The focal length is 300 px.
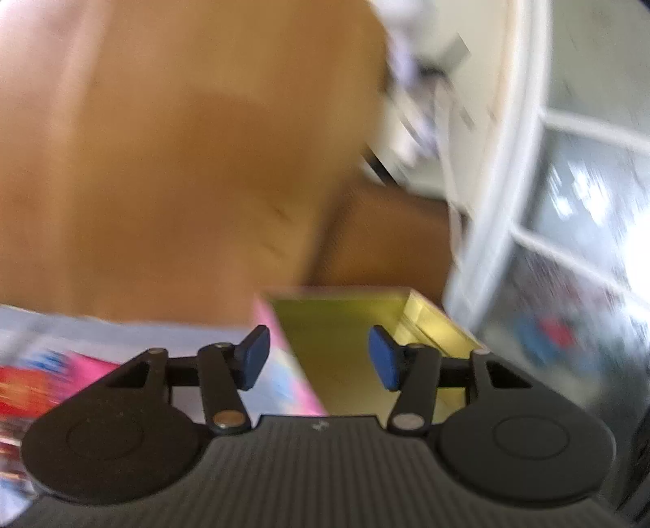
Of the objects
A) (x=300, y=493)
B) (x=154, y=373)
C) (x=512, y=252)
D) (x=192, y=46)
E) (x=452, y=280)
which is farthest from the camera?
(x=452, y=280)

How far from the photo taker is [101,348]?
294 mm

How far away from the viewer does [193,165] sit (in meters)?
0.33

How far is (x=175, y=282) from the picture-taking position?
1.265 feet

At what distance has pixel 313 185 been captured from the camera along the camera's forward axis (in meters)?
0.40

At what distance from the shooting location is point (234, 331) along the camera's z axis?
0.43 meters

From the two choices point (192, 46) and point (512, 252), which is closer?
point (192, 46)

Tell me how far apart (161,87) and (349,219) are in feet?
1.02

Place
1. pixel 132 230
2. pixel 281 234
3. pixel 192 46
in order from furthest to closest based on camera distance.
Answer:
1. pixel 281 234
2. pixel 132 230
3. pixel 192 46

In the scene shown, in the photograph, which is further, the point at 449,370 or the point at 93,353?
the point at 93,353

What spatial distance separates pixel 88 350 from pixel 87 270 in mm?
108

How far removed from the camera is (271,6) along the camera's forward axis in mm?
274

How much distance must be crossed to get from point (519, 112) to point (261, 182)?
54.6 centimetres

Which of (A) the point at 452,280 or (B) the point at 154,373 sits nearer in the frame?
(B) the point at 154,373

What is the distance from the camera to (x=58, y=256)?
0.29 meters

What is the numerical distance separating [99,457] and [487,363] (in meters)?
0.11

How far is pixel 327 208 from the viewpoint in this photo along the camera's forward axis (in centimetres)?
42.3

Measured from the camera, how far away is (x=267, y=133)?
34.5 cm

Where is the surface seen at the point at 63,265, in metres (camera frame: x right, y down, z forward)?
(-0.338, 0.005, 0.298)

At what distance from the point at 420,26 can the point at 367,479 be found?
0.41 metres

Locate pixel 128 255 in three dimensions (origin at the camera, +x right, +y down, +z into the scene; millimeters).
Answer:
(-243, -8, 339)

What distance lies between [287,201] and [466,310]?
468mm

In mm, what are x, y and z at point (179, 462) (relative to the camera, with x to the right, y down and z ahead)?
(-26, 39, 45)
